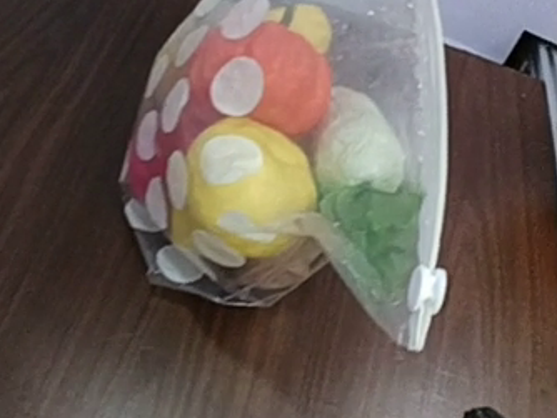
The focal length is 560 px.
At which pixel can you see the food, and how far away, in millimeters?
[249,132], 256 millimeters

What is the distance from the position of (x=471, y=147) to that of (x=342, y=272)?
29.2cm

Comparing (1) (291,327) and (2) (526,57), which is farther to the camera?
(2) (526,57)

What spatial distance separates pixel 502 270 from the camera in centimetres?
40.2

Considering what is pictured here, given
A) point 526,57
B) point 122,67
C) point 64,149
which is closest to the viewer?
point 64,149

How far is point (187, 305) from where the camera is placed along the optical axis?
1.111 ft

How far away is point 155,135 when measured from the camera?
1.004ft

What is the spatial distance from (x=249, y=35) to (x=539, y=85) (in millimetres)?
400

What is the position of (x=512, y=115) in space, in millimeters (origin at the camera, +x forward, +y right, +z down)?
(503, 226, -85)

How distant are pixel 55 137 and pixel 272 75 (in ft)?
0.666

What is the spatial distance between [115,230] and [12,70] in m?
0.176

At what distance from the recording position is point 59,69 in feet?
1.382

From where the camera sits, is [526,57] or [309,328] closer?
[309,328]

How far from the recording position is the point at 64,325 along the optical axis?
0.314 meters

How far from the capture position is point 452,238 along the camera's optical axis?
409 mm

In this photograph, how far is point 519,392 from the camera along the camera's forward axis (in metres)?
0.349

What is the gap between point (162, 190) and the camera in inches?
11.65

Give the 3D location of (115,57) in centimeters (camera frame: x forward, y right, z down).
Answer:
(44.0, -13.4, -12.5)
